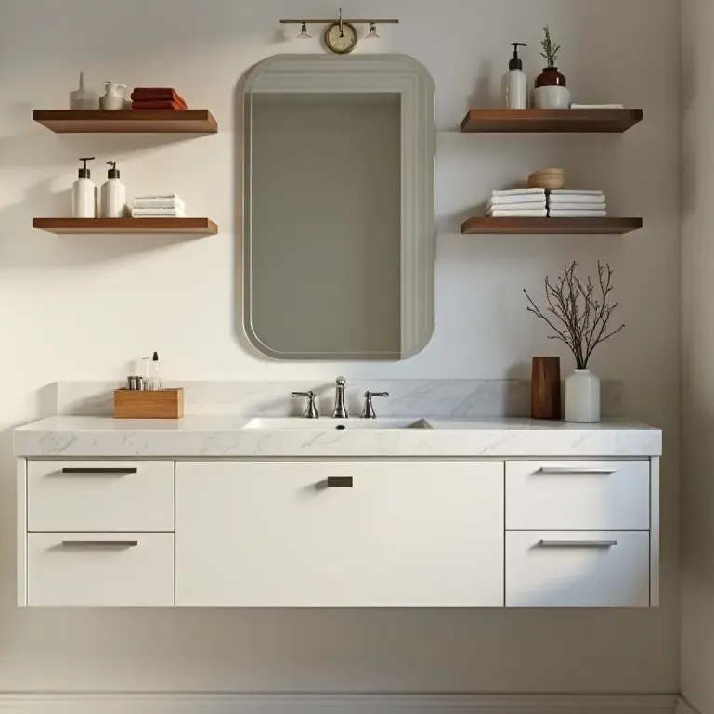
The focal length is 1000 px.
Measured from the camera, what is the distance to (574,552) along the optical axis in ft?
8.89

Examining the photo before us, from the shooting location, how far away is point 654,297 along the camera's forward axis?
10.3ft

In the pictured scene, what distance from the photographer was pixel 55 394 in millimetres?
3153

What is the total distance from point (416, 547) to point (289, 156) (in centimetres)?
129

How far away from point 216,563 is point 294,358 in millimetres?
743

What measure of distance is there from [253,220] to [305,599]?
3.92 ft

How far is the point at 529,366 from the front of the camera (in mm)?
3164

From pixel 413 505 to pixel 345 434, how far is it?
26 cm

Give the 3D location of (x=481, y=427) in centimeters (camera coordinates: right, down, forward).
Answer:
(35, 20, 279)

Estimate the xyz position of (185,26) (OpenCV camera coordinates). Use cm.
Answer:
(-54, -104, 315)

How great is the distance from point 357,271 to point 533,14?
98 cm

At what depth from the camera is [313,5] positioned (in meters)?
3.15

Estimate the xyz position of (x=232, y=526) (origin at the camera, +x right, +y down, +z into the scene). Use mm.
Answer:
(-336, 459, 2691)

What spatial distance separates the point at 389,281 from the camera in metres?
3.16

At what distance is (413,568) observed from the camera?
269cm

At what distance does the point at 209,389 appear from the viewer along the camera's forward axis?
3145 millimetres

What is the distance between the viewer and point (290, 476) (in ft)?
8.83

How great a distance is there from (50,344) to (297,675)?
1.30 m
